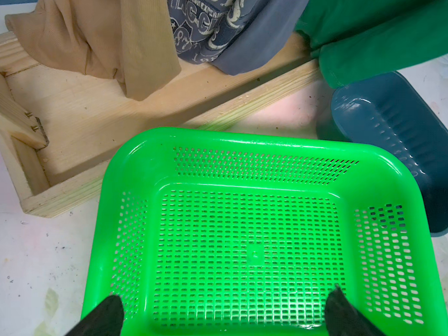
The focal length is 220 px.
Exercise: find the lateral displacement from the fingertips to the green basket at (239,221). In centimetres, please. right by 2.5 cm
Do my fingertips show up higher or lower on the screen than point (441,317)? higher
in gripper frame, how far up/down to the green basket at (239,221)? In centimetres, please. down by 11.7 cm
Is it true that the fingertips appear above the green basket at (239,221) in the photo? no
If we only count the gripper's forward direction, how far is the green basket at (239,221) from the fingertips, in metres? approx. 0.194 m
